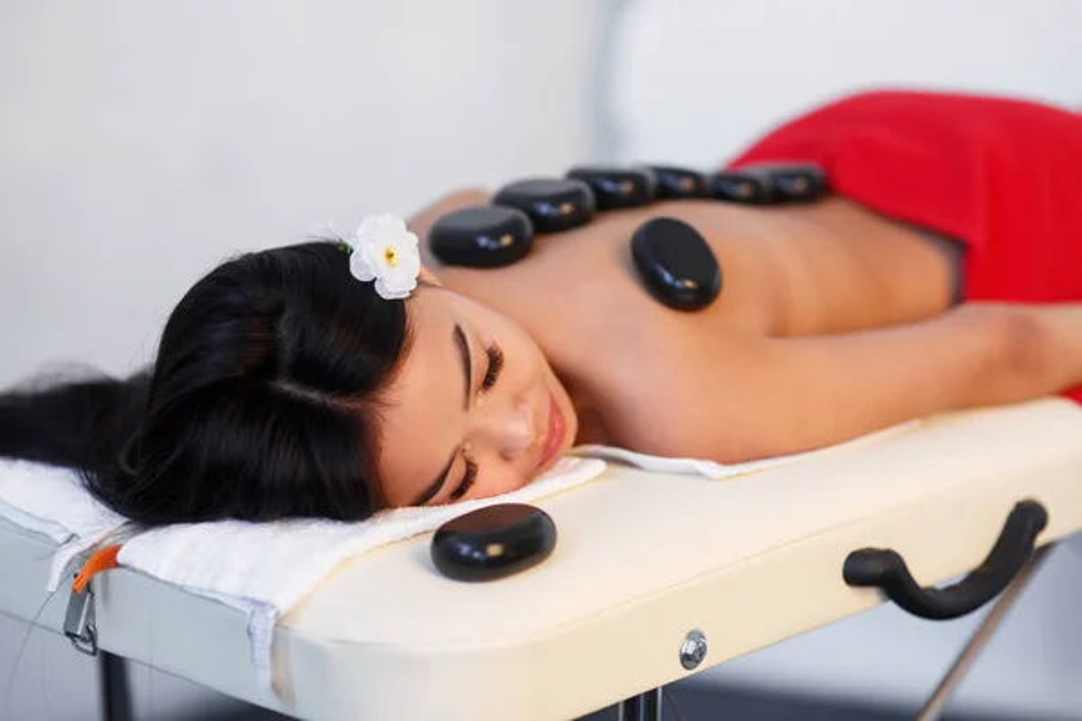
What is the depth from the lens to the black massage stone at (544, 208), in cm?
186.3
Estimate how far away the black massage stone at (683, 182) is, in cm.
198.4
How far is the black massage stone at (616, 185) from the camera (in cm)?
192.4
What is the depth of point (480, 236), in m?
1.811
